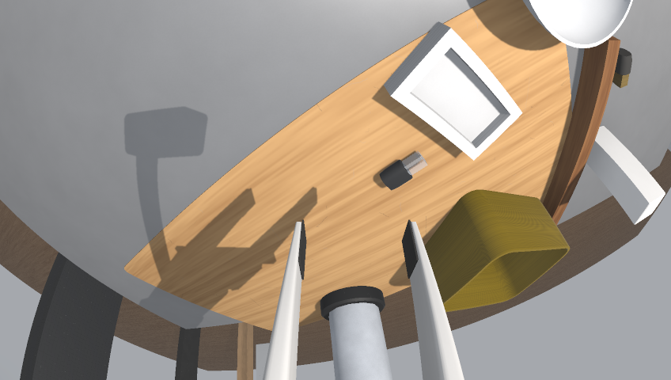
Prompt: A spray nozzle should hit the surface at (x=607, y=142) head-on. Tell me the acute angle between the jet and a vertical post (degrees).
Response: 90°

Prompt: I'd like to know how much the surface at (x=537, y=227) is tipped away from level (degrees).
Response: 90°

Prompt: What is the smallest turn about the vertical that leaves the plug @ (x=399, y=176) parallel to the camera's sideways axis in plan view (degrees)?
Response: 40°

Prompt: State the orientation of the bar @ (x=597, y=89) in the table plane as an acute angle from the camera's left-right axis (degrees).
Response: 75°

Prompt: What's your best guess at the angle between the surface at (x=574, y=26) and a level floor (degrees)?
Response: 57°

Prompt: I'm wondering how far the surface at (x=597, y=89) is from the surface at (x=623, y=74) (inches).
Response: 1.9 in

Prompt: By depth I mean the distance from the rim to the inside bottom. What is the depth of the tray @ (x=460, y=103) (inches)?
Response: 0.3 in

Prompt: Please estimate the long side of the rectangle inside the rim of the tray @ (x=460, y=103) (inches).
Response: 2.9 in

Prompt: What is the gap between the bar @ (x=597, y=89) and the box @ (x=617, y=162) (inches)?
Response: 0.4 in

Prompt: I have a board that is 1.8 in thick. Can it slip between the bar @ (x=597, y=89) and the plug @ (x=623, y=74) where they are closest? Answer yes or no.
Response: no

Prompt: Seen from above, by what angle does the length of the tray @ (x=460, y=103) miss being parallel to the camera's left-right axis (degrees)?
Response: 35°

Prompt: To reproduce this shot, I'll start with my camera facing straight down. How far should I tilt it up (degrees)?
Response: 45°

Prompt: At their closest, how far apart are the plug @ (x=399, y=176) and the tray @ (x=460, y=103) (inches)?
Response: 0.9 in

